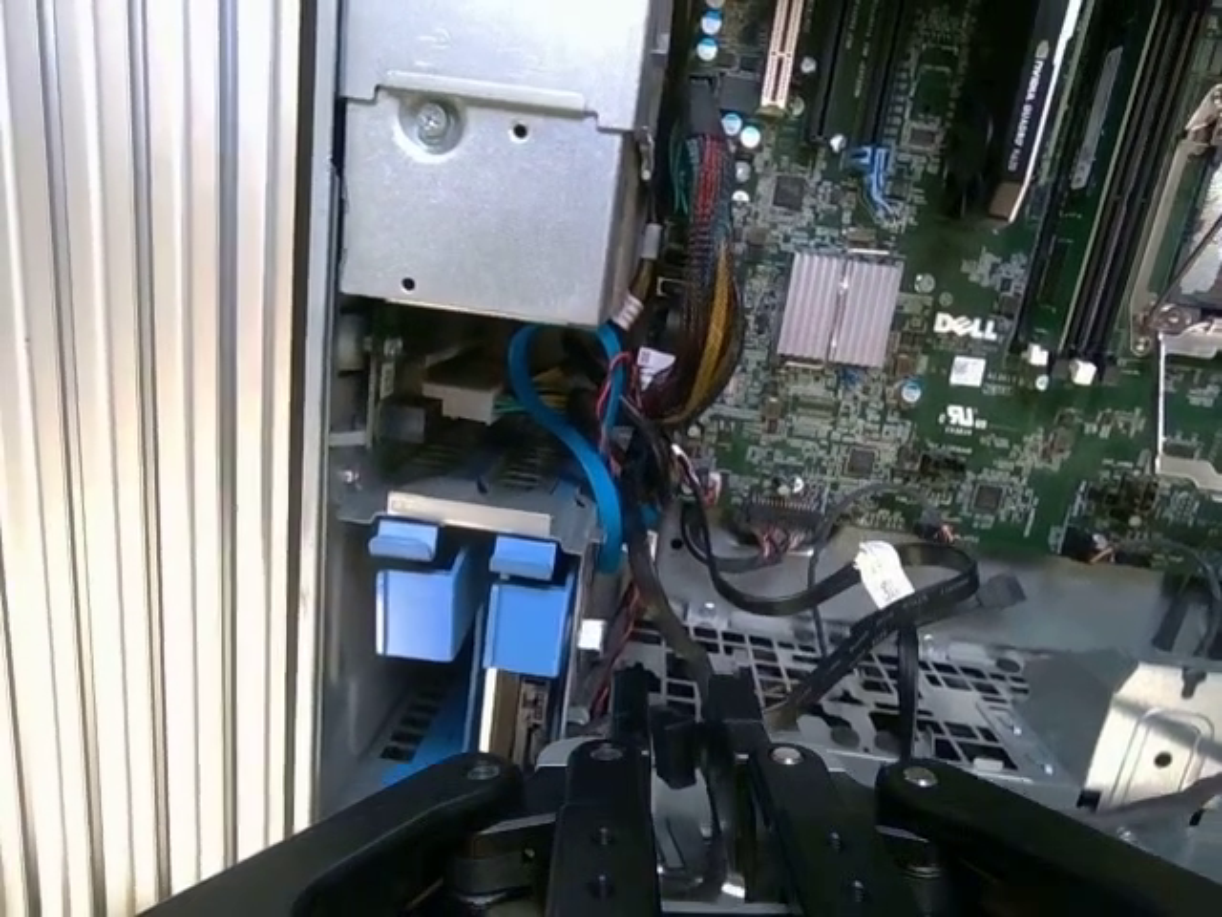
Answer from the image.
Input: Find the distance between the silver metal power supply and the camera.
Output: 16.7 cm.
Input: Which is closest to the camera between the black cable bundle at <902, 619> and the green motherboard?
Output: The black cable bundle.
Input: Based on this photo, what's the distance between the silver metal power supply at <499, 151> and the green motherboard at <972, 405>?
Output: 23.5 cm.
